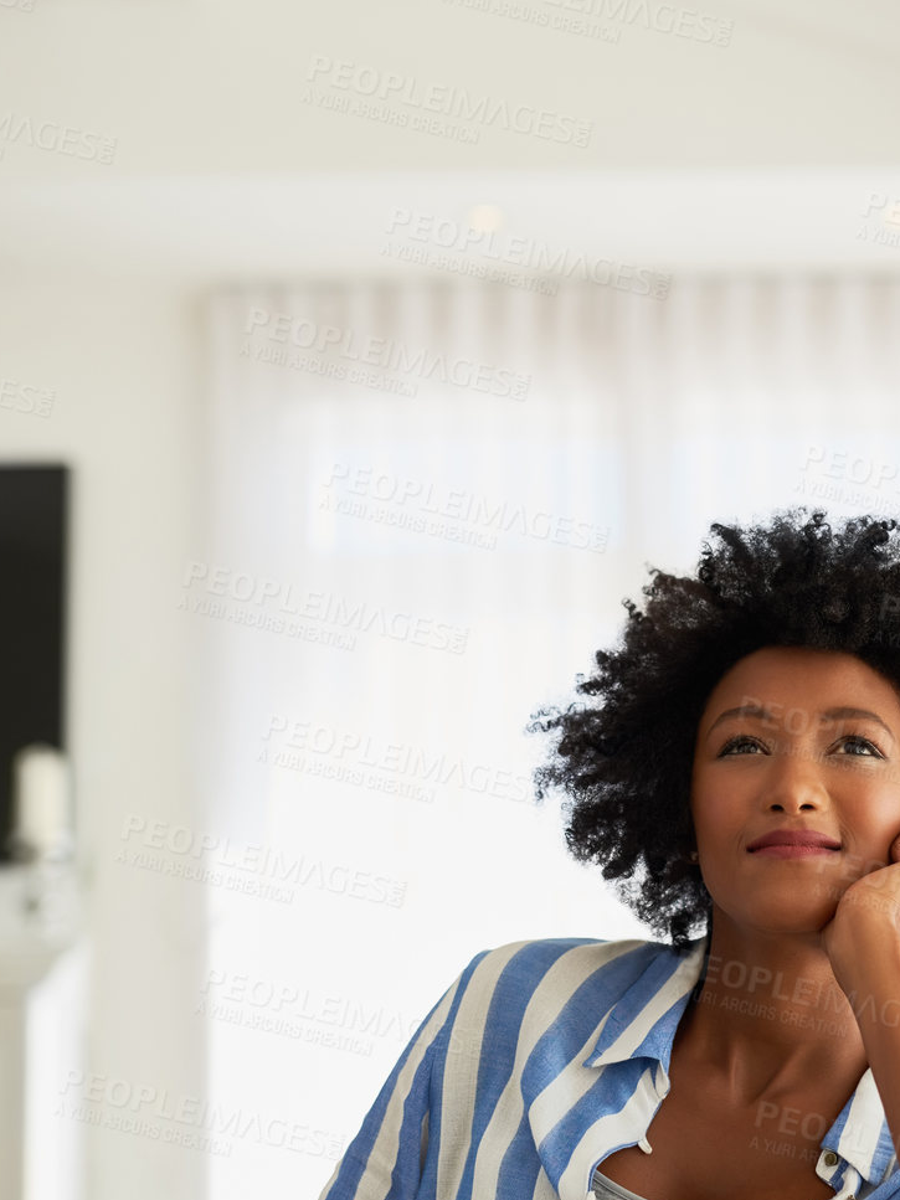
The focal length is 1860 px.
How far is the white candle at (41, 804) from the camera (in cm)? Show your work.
Edges: (41, 744), (41, 864)
Actual size ≈ 24.6 cm
Apparent size = 864 - 744 = 120 px
Depth = focal length × actual size / apparent size = 1860 × 24.6 / 120 = 381.3 cm
